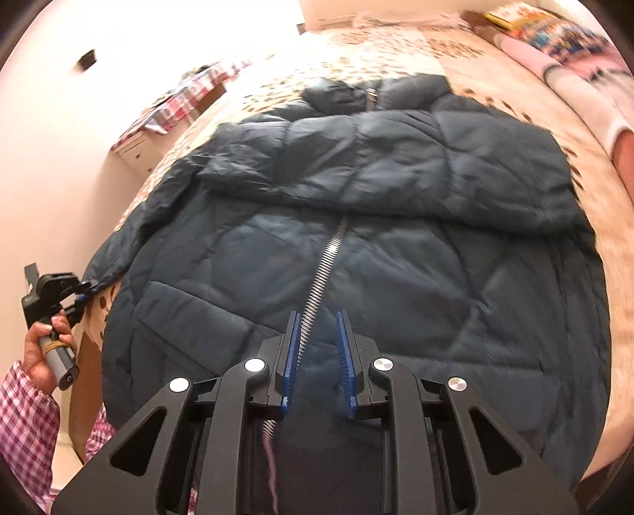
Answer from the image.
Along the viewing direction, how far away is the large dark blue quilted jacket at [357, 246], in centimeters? About 20 centimeters from the camera.
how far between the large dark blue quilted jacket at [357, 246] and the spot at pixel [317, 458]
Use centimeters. I get 16 centimeters.
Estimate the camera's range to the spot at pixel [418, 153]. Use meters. About 0.21 meters from the camera.
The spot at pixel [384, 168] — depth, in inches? Maybe 8 inches.
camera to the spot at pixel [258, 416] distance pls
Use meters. 0.06 meters from the camera.
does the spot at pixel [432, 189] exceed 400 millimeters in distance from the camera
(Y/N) N.
